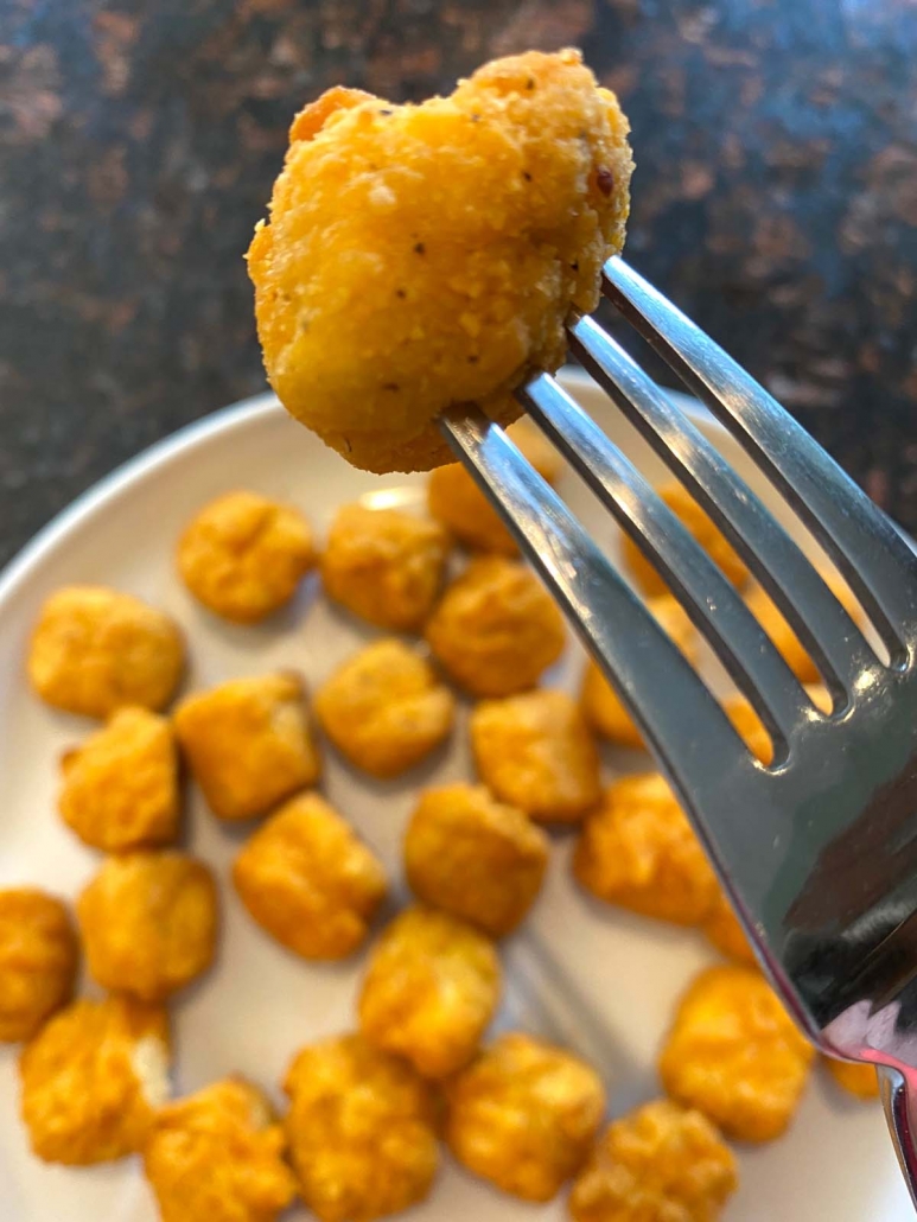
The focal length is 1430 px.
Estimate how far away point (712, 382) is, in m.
0.130
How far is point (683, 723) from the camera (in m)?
0.118
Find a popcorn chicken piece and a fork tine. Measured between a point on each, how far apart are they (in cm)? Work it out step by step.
Popcorn chicken piece: pixel (435, 252), depth ~ 11.8 cm
Fork tine: pixel (731, 511), depth ~ 12.8 cm
Difference in the image plane ~ 3.4 cm
Depth difference = 12.8 - 11.8 = 1.0 cm
Straight-line distance = sqrt(difference in the image plane**2 + depth difference**2) = sqrt(3.4**2 + 1.0**2) = 3.5 cm
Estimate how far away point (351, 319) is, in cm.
11.6
